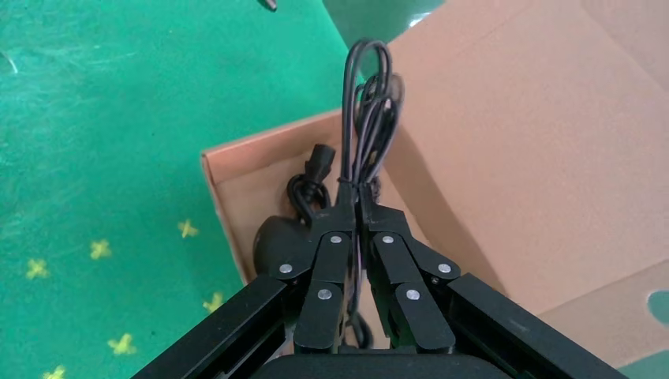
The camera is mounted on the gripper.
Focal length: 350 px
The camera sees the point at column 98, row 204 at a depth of 29.4 cm.
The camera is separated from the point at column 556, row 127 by 26.0 cm.
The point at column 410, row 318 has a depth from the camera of 8.2 cm.
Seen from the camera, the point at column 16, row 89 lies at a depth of 31.6 cm.
